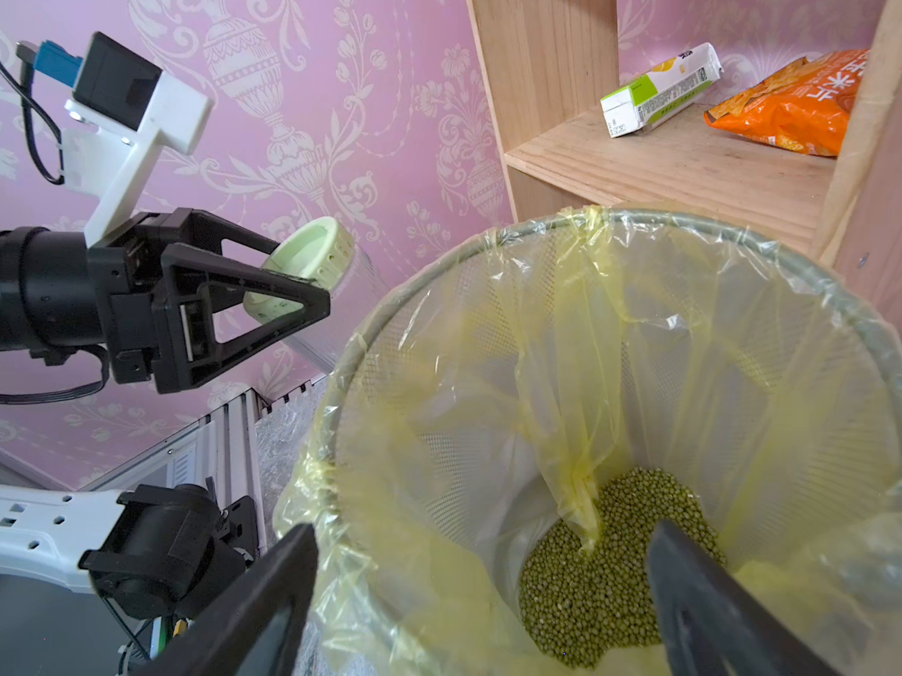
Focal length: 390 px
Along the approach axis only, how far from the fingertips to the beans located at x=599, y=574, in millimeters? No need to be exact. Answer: 136 mm
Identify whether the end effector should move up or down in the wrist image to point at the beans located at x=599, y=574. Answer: Down
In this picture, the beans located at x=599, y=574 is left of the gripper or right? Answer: Right
